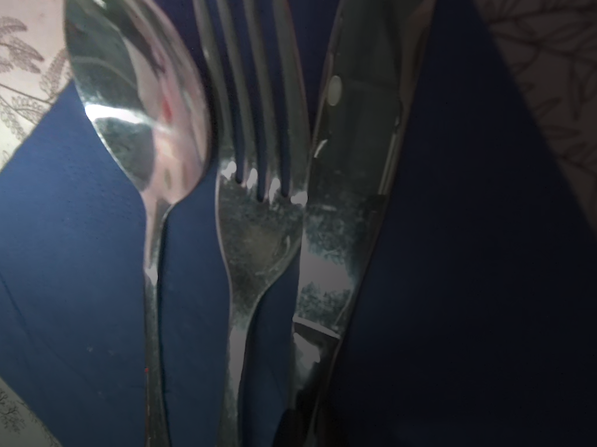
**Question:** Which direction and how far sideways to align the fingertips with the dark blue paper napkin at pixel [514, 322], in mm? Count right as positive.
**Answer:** 38

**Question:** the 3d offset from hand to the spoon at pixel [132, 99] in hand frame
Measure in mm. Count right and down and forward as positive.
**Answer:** [-34, -71, 18]

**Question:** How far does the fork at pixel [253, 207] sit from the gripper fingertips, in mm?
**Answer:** 53

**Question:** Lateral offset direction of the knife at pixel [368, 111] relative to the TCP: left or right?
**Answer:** right

